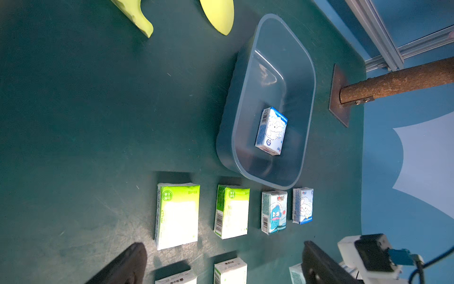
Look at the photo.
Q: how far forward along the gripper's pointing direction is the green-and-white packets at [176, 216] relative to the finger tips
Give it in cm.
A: 7.9 centimetres
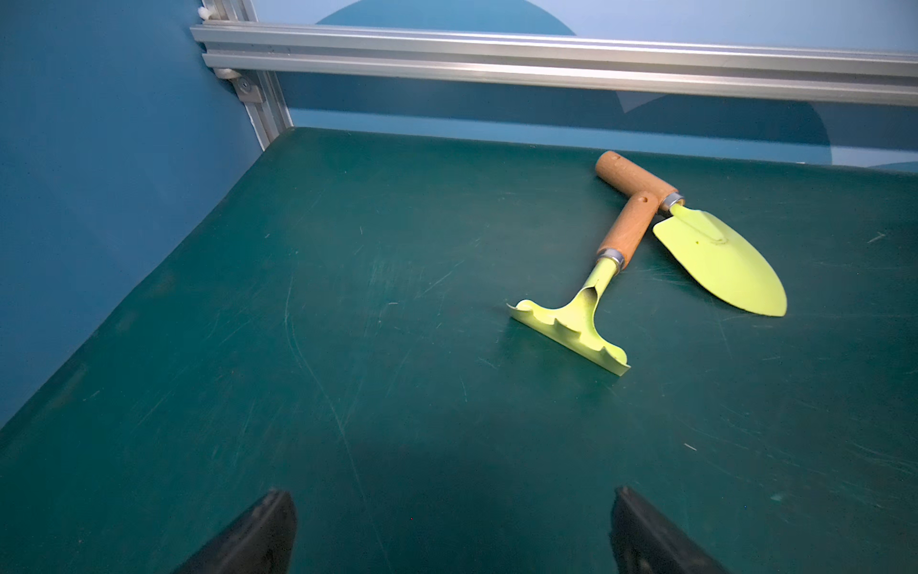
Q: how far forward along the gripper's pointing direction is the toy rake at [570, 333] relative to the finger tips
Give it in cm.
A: 9.2 centimetres
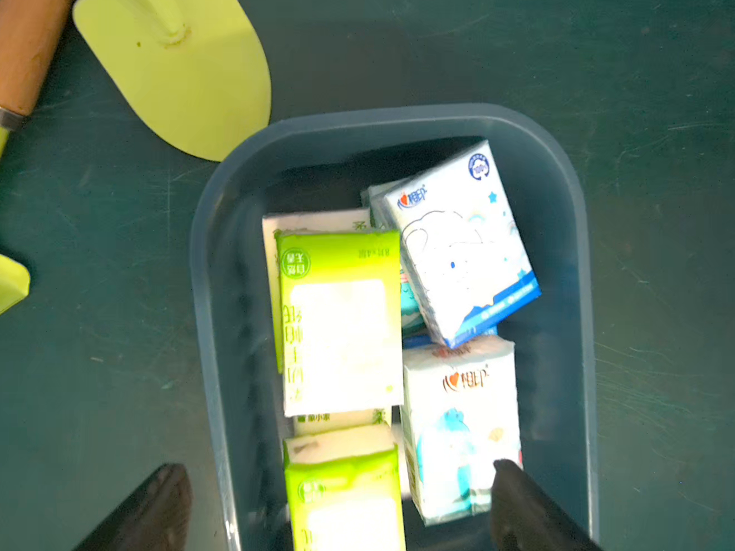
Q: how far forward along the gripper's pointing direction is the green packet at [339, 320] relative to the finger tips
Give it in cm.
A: 6.9 centimetres
